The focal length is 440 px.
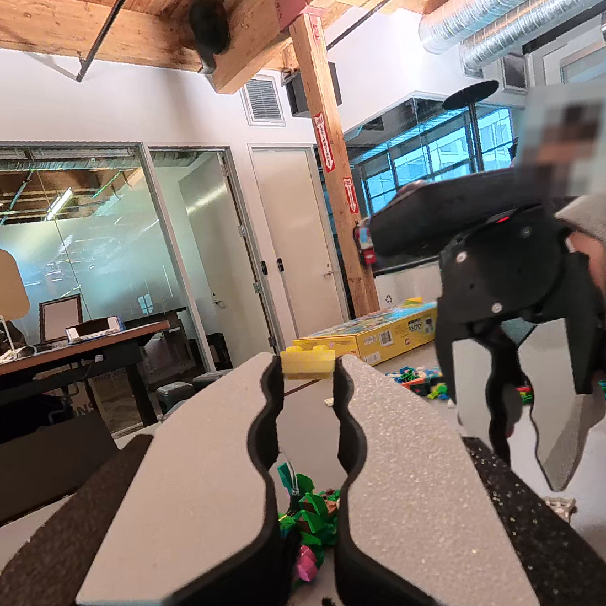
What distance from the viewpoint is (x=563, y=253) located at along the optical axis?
0.803 feet

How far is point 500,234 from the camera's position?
270mm

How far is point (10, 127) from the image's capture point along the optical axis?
370.0cm

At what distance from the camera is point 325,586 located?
218 millimetres

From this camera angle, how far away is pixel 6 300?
1561mm

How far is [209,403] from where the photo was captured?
10.1 cm

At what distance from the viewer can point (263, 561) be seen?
6.3 centimetres

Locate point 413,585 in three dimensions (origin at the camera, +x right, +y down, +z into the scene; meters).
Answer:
(0.016, 0.042, 0.058)

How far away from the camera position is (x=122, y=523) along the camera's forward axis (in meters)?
0.068

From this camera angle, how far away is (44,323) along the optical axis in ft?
8.600
